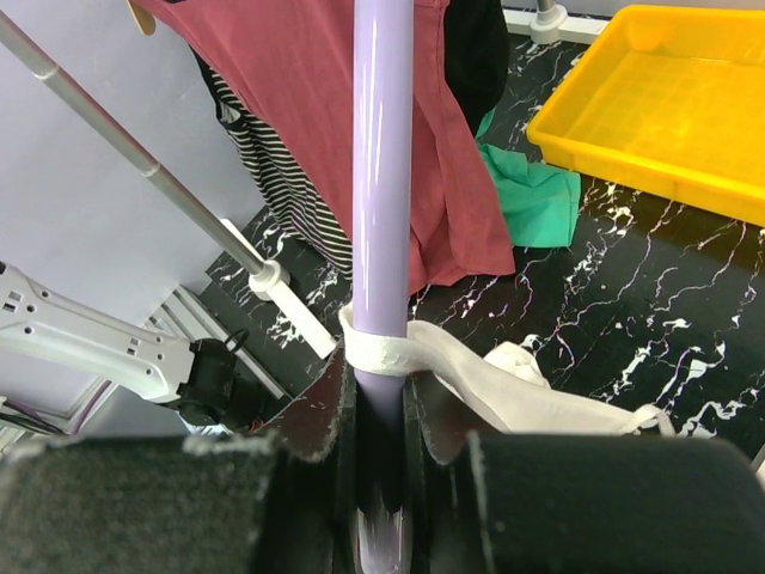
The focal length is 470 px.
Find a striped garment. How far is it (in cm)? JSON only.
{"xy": [295, 203], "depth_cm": 71.1}
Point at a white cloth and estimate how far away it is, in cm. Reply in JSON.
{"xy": [391, 358], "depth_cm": 9.9}
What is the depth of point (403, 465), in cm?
10.4
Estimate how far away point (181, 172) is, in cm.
73.2
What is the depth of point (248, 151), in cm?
63.2
